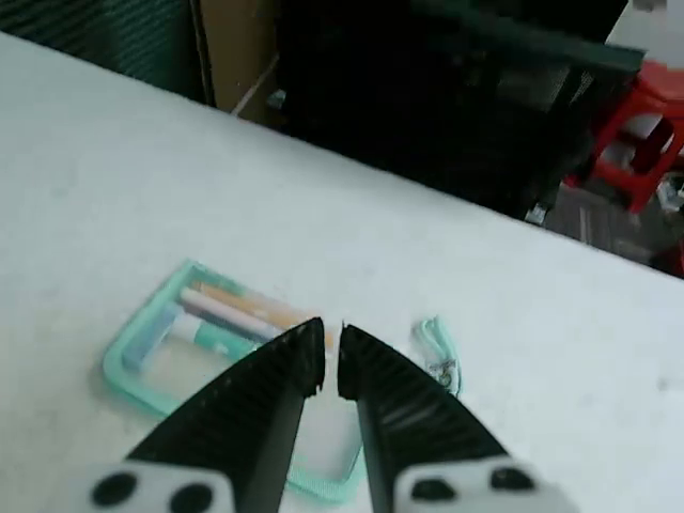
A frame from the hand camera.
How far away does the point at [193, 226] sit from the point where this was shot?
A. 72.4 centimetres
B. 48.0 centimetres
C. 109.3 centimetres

B

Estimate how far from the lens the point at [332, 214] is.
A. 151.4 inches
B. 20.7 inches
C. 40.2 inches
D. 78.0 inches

B

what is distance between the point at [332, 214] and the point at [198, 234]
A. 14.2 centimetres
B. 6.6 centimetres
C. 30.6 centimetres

A

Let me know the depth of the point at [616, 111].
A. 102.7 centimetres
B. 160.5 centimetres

B

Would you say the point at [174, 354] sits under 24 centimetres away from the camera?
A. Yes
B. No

B

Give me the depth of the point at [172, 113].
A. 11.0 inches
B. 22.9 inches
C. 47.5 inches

B

